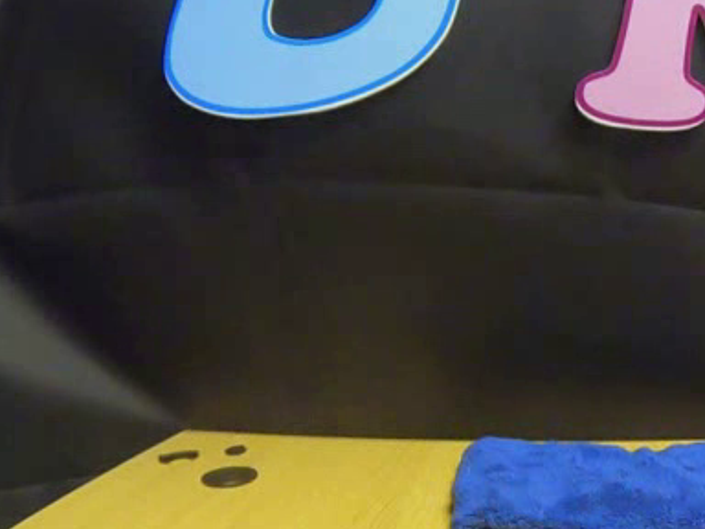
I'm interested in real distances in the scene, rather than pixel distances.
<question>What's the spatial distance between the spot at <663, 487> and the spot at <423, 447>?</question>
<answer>Around 28.0 cm.</answer>
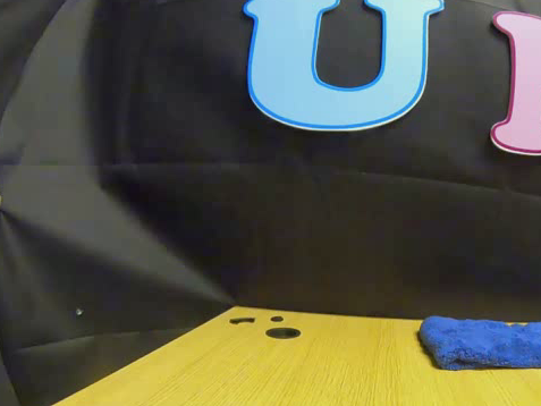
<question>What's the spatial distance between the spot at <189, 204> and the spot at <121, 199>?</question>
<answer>Around 14.5 cm.</answer>
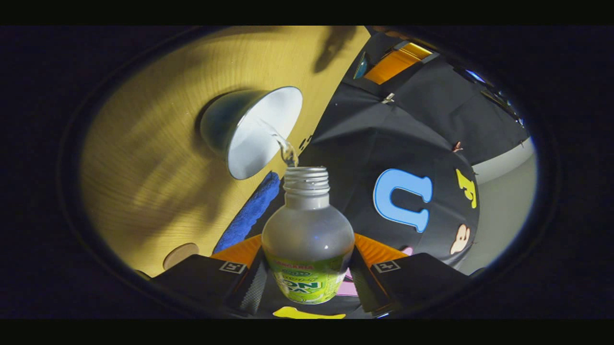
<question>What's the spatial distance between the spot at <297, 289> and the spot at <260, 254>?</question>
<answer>Around 4.4 cm.</answer>
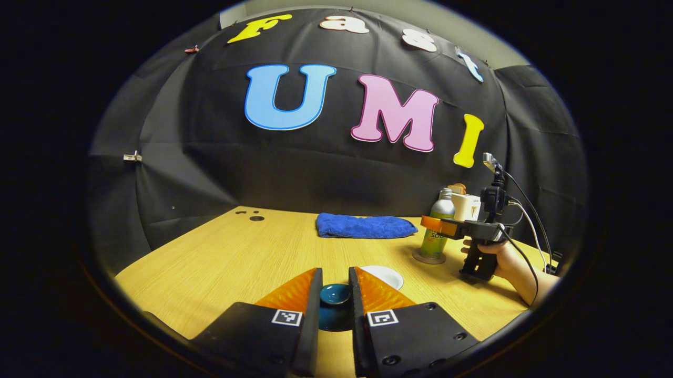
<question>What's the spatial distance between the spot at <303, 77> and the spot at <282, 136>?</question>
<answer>Around 28.2 cm.</answer>
